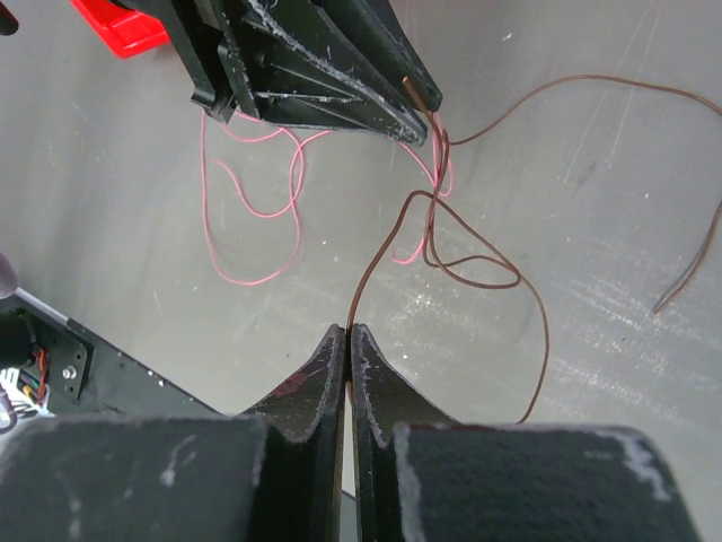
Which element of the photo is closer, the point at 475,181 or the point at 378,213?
the point at 475,181

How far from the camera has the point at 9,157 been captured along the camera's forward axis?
501 millimetres

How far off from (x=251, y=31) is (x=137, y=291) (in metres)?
0.355

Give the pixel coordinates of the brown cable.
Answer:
(372, 265)

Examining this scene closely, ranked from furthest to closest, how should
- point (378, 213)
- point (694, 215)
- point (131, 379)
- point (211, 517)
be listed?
point (131, 379)
point (378, 213)
point (694, 215)
point (211, 517)

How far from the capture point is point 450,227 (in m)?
0.325

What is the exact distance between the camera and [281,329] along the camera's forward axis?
38.6 cm

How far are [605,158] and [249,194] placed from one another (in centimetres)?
27.5

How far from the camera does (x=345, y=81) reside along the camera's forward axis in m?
0.175

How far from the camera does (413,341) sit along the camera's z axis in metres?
0.342

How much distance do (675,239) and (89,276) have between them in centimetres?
52.5

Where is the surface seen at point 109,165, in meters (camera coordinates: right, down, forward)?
(-0.255, -0.111, 0.445)

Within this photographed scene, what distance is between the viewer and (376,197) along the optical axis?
1.127 feet

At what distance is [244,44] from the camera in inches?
6.50

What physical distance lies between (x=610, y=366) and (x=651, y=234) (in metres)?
0.090

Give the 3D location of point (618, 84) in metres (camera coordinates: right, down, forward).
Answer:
(0.164, -0.121, 0.278)

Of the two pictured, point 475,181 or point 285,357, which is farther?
point 285,357

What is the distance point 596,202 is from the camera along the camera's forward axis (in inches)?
11.35
